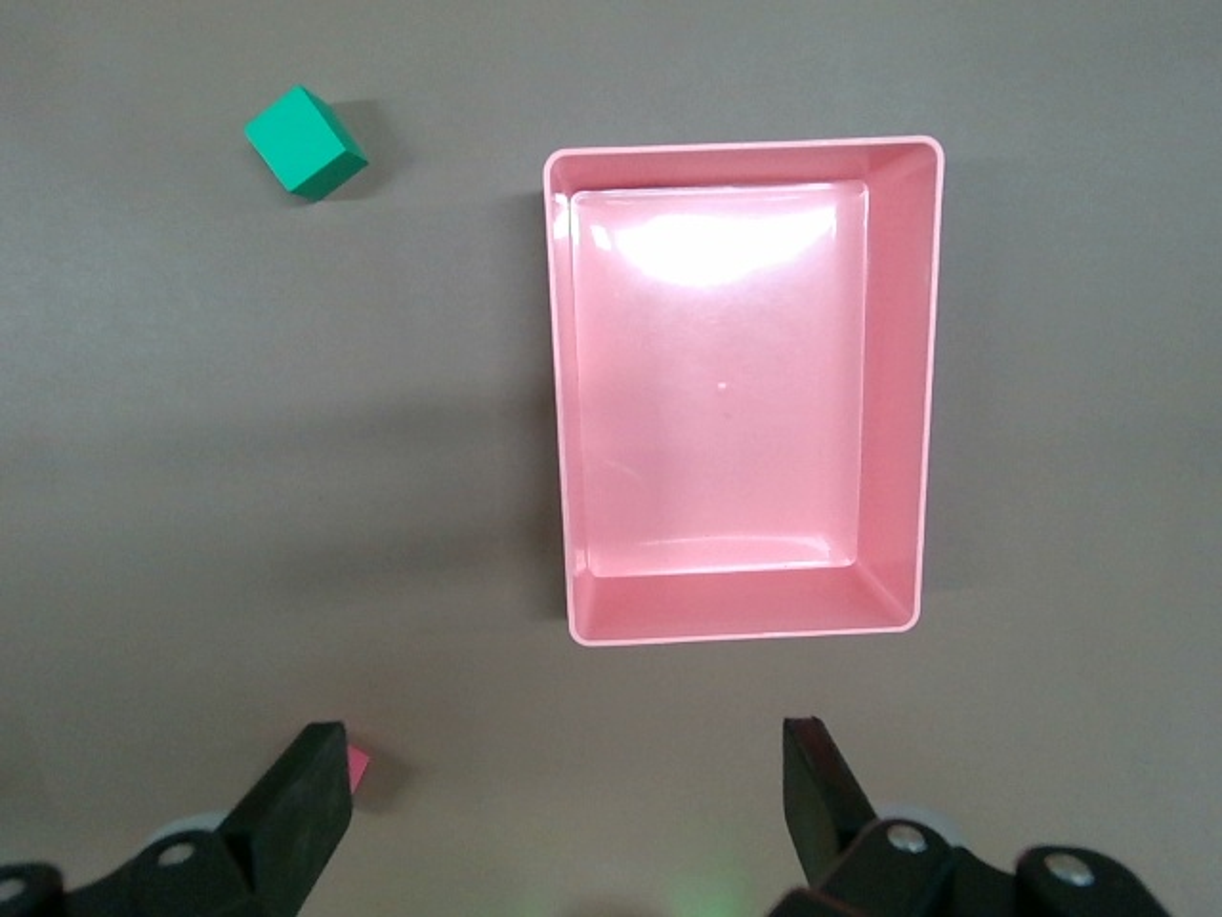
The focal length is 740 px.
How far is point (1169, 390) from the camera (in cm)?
57.3
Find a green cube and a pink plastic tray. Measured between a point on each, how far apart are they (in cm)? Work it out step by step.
Green cube: pixel (308, 148), depth ~ 48.0 cm
Pink plastic tray: pixel (745, 287), depth ~ 55.1 cm
Gap in the image plane ~ 30.7 cm
Depth gap = 55.1 - 48.0 = 7.1 cm
Distance = sqrt(gap in the image plane**2 + depth gap**2) = sqrt(30.7**2 + 7.1**2) = 31.5 cm
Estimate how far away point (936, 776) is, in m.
0.65
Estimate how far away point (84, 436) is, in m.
0.57
